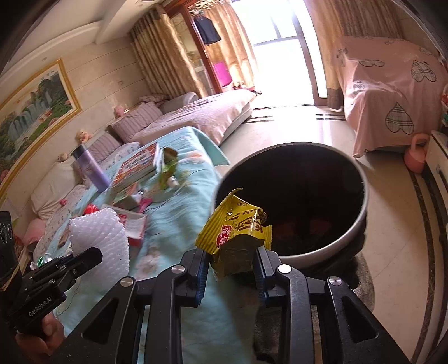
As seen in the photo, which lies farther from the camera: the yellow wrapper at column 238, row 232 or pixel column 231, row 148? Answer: pixel column 231, row 148
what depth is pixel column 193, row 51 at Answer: 1.96 m
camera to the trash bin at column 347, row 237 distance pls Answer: 0.12 m
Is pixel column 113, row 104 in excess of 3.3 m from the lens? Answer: no
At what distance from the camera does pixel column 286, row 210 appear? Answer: 0.32 m
